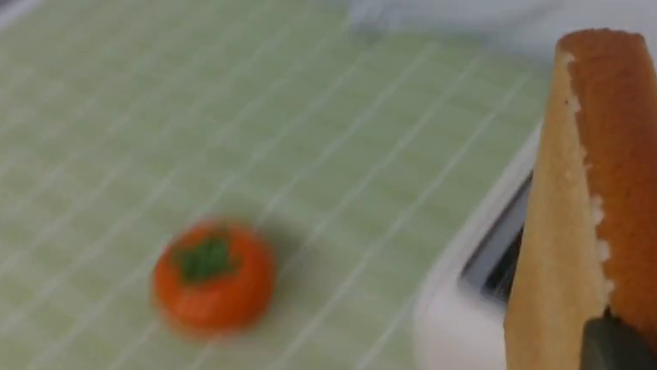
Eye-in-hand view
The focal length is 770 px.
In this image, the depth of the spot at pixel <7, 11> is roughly 0.905 meters.
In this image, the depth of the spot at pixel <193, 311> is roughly 0.514 meters.
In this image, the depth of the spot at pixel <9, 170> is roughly 0.723 meters.
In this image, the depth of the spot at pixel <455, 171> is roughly 0.607 meters.
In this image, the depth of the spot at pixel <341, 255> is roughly 0.579 meters.
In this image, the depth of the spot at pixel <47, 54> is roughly 0.833 meters.
